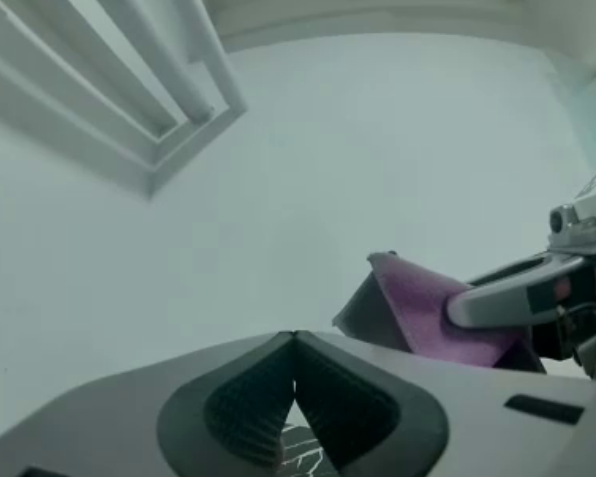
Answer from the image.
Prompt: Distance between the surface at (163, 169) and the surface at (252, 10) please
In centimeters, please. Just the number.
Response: 134.1

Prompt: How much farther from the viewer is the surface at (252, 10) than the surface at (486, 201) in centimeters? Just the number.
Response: 40.6

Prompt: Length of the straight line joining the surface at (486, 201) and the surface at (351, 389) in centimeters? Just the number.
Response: 110.5

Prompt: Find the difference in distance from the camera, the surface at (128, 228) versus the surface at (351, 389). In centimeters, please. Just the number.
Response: 84.2

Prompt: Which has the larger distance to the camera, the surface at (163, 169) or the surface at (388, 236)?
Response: surface at (163, 169)

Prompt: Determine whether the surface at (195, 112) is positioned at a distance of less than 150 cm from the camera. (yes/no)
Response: Yes

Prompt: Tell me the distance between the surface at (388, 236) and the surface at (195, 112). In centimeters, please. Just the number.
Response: 103.4

